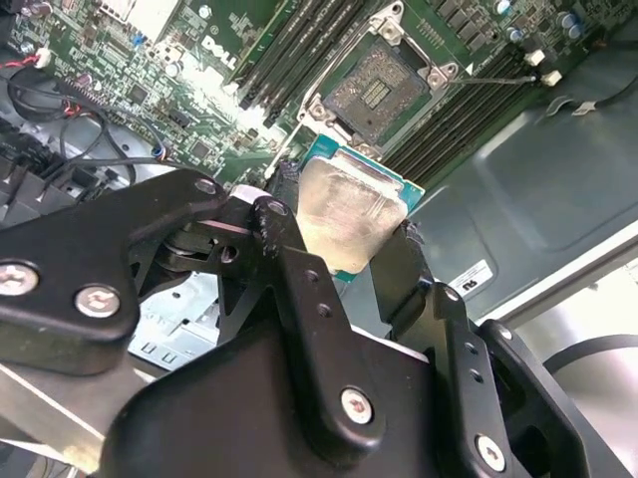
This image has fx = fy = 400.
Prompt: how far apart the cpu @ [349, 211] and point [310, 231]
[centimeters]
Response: roughly 1.7 cm

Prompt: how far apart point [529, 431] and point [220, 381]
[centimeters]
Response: roughly 7.6 cm

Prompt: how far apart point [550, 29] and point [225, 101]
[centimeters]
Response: roughly 22.6 cm

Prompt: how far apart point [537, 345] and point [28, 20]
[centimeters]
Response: roughly 47.1 cm

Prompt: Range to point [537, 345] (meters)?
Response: 0.356 m or so.

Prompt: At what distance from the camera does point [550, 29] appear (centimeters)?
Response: It's 25.8 cm away.

